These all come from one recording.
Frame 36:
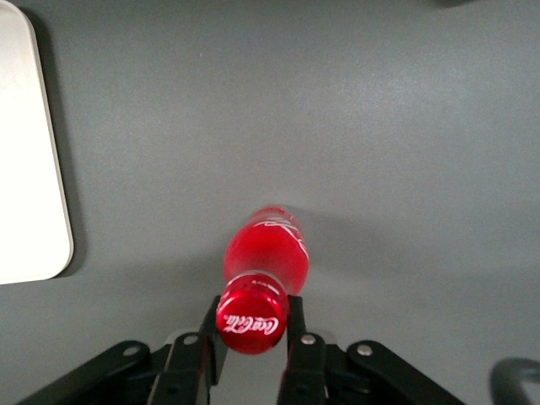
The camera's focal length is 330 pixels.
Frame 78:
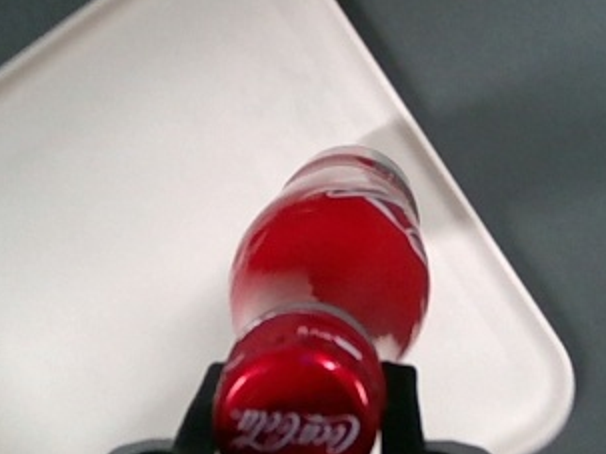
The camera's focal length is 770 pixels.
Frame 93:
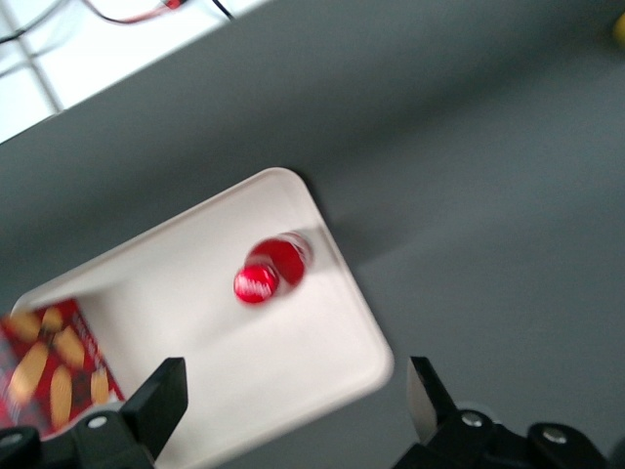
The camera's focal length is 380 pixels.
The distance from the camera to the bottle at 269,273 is 28.7 cm.
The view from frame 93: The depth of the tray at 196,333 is 42.2 cm.
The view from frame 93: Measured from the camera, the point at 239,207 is 41.7 cm away.
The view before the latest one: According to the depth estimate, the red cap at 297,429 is 12.6 cm from the camera.
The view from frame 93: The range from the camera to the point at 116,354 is 42.1 cm.
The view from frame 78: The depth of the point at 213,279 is 33.5 cm.
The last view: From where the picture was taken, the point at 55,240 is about 42.4 cm away.
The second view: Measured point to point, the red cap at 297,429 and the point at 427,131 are 20.9 cm apart.
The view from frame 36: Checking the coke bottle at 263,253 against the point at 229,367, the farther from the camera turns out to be the point at 229,367.
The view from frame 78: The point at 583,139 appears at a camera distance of 30.9 cm.
